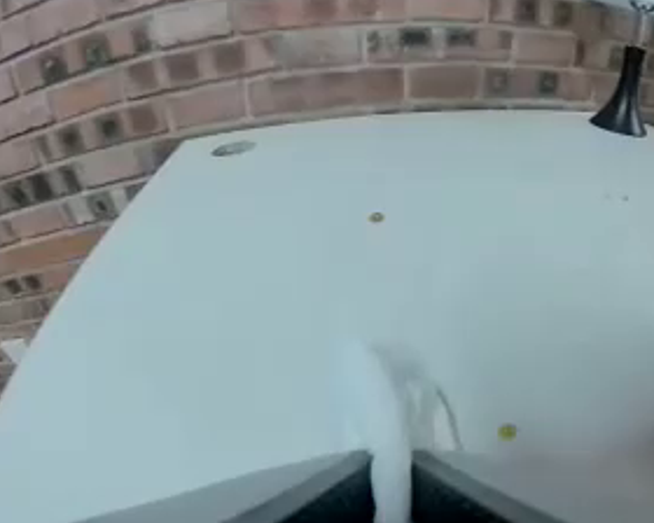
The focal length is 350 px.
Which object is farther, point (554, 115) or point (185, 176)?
point (554, 115)

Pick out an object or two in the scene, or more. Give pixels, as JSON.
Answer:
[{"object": "tissue", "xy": [384, 409]}]

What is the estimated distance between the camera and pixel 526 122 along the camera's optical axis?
0.462 m

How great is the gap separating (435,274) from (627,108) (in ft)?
1.689

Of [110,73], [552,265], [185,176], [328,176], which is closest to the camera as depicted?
[552,265]

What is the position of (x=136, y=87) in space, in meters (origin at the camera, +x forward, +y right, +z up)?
(0.484, -0.290, 0.260)

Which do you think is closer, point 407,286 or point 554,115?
point 407,286

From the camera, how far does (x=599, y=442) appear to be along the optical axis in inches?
4.18

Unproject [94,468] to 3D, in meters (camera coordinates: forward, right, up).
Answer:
(0.130, -0.104, -0.088)

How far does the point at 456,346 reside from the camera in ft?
0.522

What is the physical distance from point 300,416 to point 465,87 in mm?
560

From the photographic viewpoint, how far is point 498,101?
0.526 metres

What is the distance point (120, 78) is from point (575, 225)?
608 millimetres

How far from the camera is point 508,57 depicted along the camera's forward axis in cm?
48.3

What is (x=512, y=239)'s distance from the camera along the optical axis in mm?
224

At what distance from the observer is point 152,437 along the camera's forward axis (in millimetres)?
140

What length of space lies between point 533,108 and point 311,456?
25.53 inches

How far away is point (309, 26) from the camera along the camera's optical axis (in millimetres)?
457
